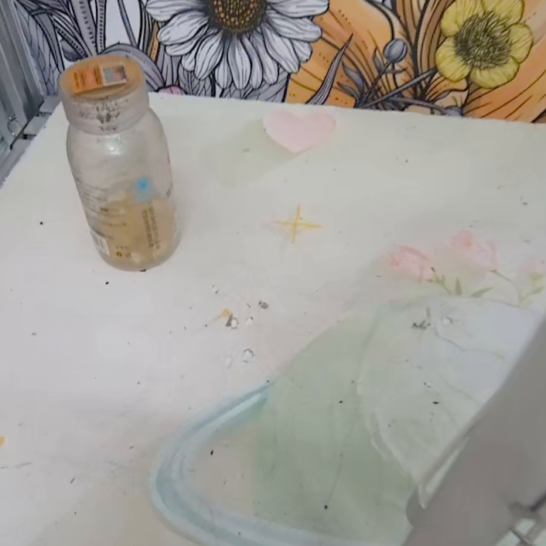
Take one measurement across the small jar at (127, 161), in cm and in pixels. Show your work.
Actual size ≈ 4.5 cm
Opposite edges: (73, 175), (167, 151)
Size in the image = √((167 - 73)² + (175 - 151)²) = 97 px
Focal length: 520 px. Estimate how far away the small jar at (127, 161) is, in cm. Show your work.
Distance = focal length · actual size / size in the image = 520 · 4.5 / 97 = 24.1 cm
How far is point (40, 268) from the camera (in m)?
0.30
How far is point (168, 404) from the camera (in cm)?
24.2
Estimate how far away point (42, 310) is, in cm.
28.4
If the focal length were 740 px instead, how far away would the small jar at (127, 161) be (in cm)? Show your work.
Distance = focal length · actual size / size in the image = 740 · 4.5 / 97 = 34.3 cm
